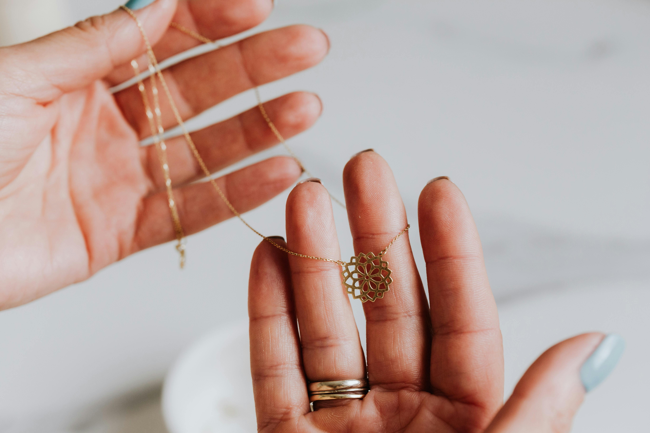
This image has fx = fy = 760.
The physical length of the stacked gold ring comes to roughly 2 centimeters.
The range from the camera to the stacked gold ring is 23 centimeters.
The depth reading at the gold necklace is 24 centimeters.
